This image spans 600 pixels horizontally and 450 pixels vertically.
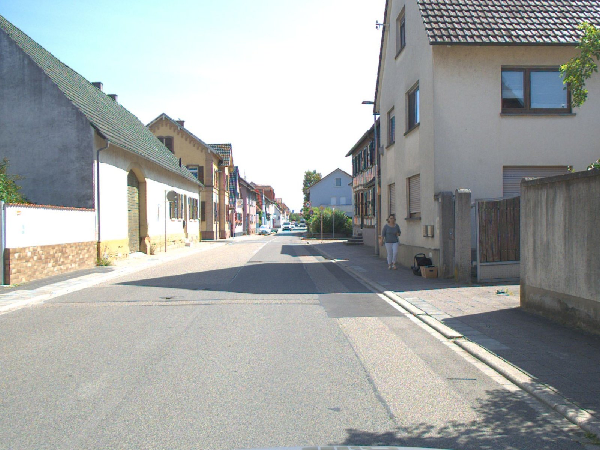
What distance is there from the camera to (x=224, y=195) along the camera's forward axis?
65.9 m

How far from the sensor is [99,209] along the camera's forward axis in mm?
21890

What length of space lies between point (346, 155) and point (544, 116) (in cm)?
3067

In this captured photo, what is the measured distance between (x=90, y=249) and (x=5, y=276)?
5871mm

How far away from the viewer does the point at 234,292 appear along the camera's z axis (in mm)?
13457

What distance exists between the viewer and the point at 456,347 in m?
7.41

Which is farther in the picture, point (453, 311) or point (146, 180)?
point (146, 180)

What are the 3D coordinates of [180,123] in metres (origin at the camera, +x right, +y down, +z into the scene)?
(-12.83, -10.45, 65.69)

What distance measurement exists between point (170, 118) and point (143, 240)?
30868 mm

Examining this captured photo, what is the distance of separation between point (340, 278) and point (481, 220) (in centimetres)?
450

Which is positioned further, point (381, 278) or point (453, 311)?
point (381, 278)

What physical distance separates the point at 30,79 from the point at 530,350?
20288 mm

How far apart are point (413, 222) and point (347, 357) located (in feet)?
40.4

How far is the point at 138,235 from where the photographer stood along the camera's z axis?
29.6 metres

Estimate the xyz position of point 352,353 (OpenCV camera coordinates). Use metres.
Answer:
(0.62, 1.46, 7.21)

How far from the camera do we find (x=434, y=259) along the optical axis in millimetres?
16167

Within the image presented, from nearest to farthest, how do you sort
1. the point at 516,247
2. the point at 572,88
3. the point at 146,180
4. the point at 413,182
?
the point at 572,88
the point at 516,247
the point at 413,182
the point at 146,180

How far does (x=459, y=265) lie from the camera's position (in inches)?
545

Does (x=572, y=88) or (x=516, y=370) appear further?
(x=516, y=370)

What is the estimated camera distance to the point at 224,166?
65.3 meters

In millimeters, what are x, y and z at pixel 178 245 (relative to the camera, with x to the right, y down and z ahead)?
(-7756, 1277, 38963)

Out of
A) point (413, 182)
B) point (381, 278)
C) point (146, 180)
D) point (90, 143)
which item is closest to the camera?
point (381, 278)

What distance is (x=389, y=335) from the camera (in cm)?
822
